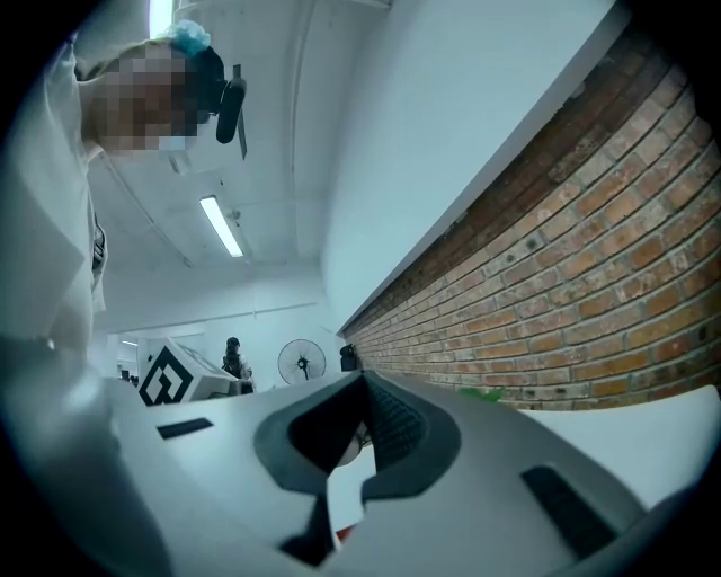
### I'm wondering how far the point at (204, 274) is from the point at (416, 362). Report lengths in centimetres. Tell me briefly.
The distance separating the point at (416, 362) and the point at (204, 274) is roughly 412.8 centimetres.

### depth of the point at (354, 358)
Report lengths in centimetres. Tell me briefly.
In camera coordinates, the point at (354, 358) has a depth of 228.4 centimetres.

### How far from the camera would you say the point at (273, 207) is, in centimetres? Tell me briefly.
The distance from the camera to the point at (273, 207) is 223.9 centimetres.

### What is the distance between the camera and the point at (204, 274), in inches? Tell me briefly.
In this image, the depth of the point at (204, 274) is roughly 110.0 inches.

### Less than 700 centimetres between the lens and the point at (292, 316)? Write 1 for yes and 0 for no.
1

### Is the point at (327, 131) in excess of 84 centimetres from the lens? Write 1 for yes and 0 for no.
1

